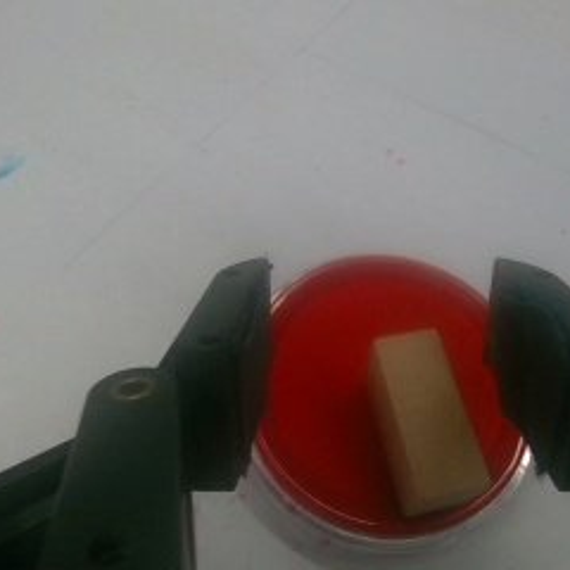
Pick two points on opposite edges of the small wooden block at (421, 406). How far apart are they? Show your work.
Physical size ~ 3.6 cm
Edge pixels: (403, 333), (448, 508)
Size in pixels = sqrt((448 - 403)**2 + (508 - 333)**2) = 181 px
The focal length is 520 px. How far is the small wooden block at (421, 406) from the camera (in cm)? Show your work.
Distance from the camera = focal length * physical size / size in pixels = 520 * 3.6 / 181 = 10.3 cm
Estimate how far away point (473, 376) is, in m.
0.14
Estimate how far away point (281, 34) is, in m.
0.23
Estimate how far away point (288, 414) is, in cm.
12.7
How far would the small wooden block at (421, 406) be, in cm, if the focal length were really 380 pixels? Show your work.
Distance from the camera = focal length * physical size / size in pixels = 380 * 3.6 / 181 = 7.6 cm
